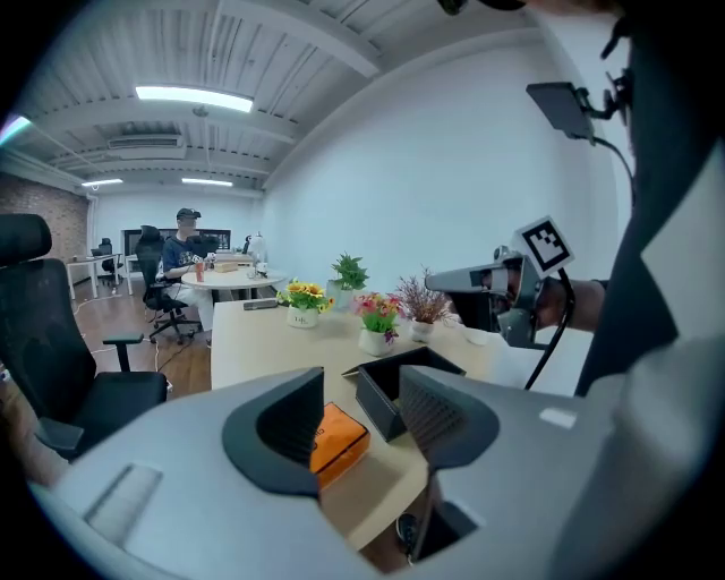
depth reading for the orange pack at pixel (341, 436) = 0.19 metres.
the surface at (326, 376) depth (from camera) = 0.40 metres.
straight-line distance the surface at (219, 175) to the orange pack at pixel (341, 436) = 5.71 metres.
the surface at (369, 206) camera depth = 1.38 metres.
the surface at (356, 321) observed depth = 0.78 metres.
the surface at (363, 145) depth = 1.38 metres.
lens-to-surface at (337, 179) distance = 1.69 metres.
camera depth of the surface at (219, 175) = 3.17 metres.
